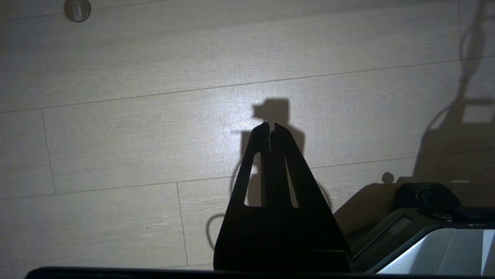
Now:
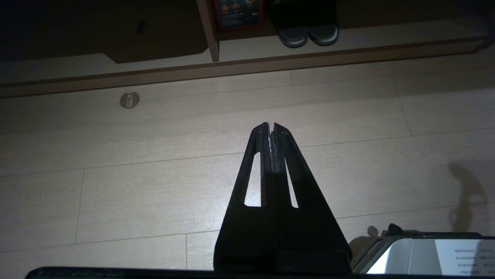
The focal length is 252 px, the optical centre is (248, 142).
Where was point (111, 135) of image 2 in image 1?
[64, 63]
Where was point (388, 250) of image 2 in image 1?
[421, 241]
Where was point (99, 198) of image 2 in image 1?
[69, 144]
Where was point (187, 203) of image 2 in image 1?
[174, 148]
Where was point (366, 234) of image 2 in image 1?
[380, 180]
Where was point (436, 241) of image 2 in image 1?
[484, 232]
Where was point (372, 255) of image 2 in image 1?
[398, 243]
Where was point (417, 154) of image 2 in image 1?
[462, 86]
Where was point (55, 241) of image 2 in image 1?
[33, 192]
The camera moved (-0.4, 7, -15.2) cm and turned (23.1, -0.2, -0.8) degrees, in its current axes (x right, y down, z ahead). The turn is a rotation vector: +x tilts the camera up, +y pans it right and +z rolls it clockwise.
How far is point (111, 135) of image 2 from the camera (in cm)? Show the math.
Match in image 1: (64, 63)
Lens distortion: small
Without the rotation = (64, 63) rotated by (-23.1, 0.2, 0.8) degrees = (74, 165)
Shift in x = 74 − 111 = -37 px
Pixels from centre = 74 − 248 = -174 px
Depth = (focal length × move right − pixels from centre × move ahead) / shift = (252 × (-0.4) − (-174) × (-15.2)) / (-37) = (-100.8 − 2644.8) / (-37) = -2745.6 / (-37) = 74.2 cm
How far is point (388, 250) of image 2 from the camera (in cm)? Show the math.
Match in image 1: (421, 241)
Lens distortion: small
Without the rotation = (421, 241) rotated by (-23.1, 0.2, 0.8) degrees = (474, 394)
Shift in y = 394 − 250 = 144 px
Pixels from centre = 394 − 142 = 252 px
Depth = (focal length × move down − pixels from centre × move ahead) / shift = (252 × 7 − 252 × (-15.2)) / 144 = (1764 − (-3830.4)) / 144 = 5594.4 / 144 = 38.8 cm
